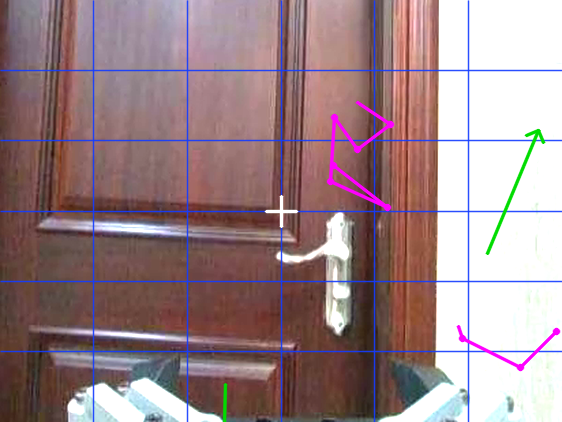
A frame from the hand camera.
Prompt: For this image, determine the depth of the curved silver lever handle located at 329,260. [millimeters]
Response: 732

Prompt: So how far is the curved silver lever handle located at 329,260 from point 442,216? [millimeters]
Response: 182

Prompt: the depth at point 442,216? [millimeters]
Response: 653

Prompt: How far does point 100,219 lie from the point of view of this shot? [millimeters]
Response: 735

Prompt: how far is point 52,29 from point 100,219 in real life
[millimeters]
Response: 260

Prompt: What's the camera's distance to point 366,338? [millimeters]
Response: 715

